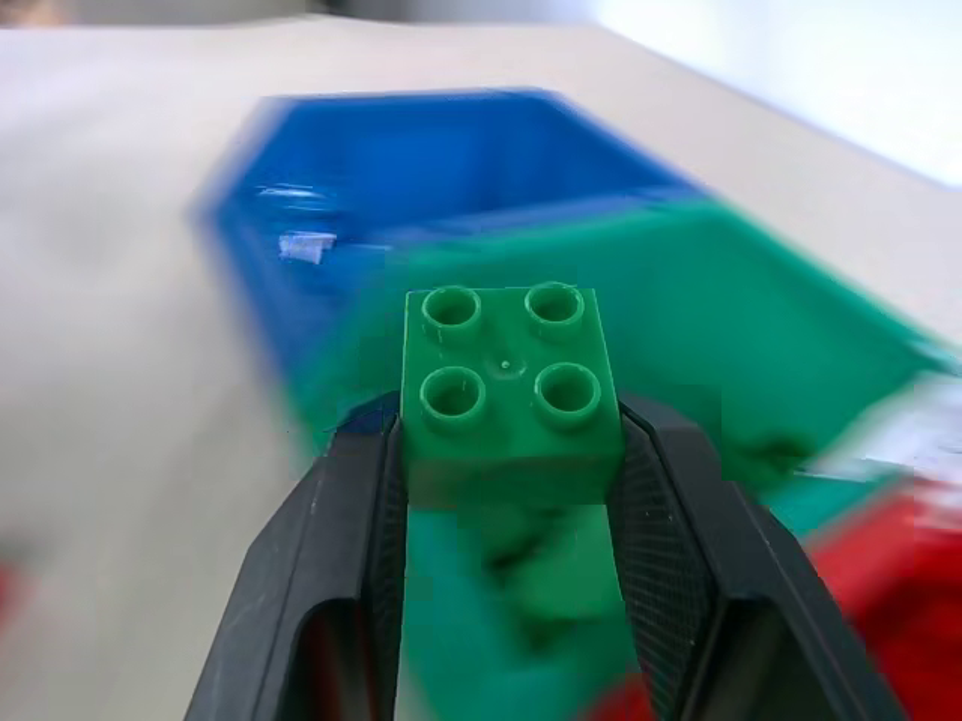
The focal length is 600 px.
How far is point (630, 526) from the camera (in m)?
0.078
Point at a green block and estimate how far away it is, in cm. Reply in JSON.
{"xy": [508, 404], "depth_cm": 8.7}
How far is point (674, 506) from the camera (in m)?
0.065
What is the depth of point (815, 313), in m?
0.201
